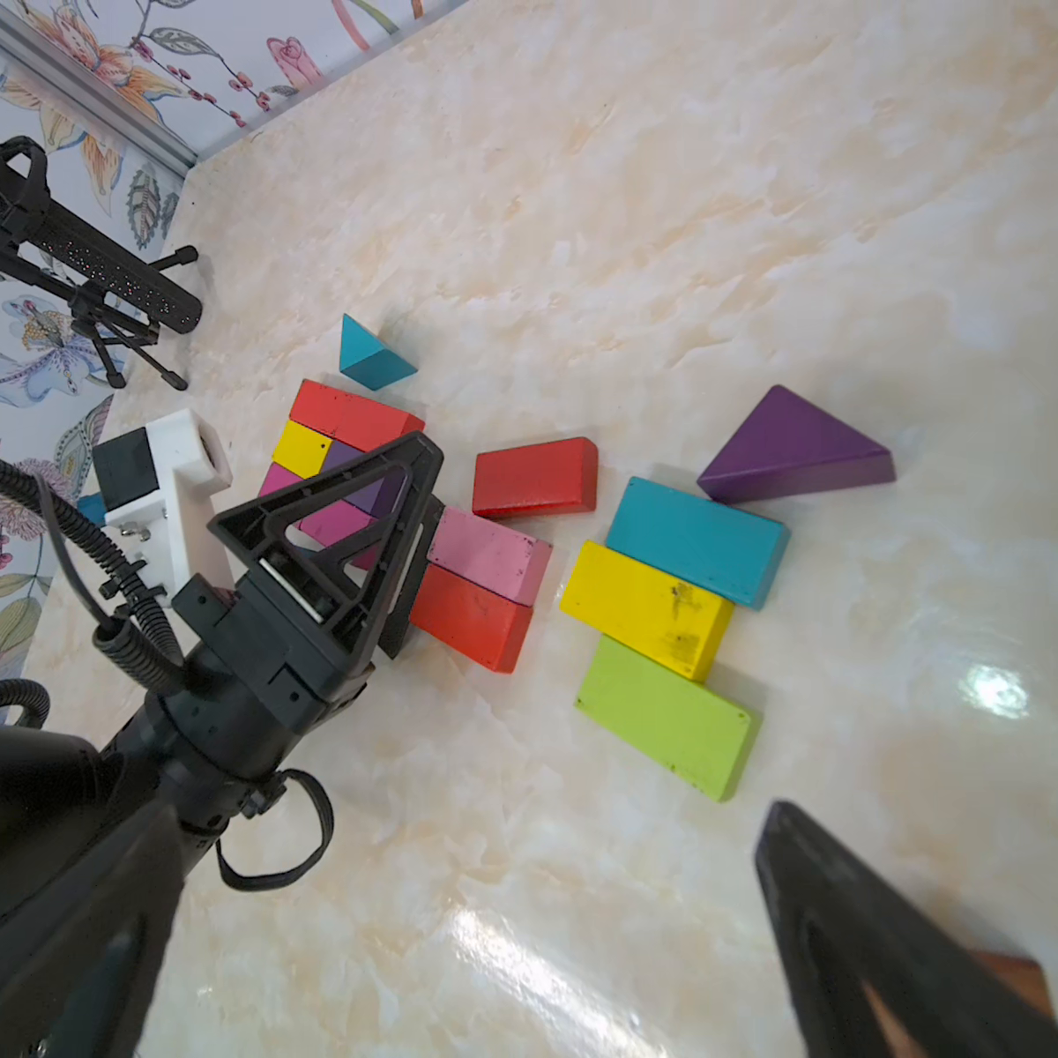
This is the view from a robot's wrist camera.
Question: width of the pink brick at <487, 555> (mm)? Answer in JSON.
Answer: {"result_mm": 28}

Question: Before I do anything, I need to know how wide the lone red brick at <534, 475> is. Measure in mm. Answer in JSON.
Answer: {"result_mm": 32}

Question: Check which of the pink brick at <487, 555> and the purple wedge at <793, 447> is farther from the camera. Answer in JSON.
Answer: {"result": "pink brick"}

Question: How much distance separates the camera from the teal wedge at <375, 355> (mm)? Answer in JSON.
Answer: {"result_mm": 353}

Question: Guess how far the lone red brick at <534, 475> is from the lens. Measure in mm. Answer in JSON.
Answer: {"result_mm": 275}

